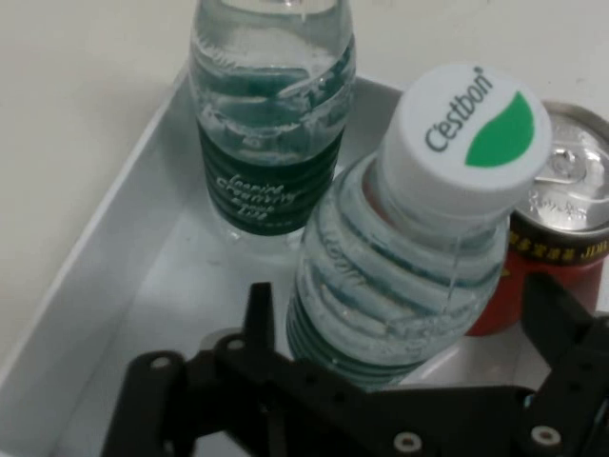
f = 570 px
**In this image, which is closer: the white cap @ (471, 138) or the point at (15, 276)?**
The white cap @ (471, 138)

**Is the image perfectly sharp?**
No, it looks somewhat soft and grainy.

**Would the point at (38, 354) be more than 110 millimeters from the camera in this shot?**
Yep

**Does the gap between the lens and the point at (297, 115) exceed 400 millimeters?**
Nope

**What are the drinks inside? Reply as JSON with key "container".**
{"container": "white tray"}

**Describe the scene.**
Two clear plastic bottles with green labels and a red drink can stand in a white tray on a pale surface. The nearer bottle has a white cap marked C'estbon with a green leaf shape. A black gripper reaches in from the bottom of the view, with its fingers on either side of that bottle.

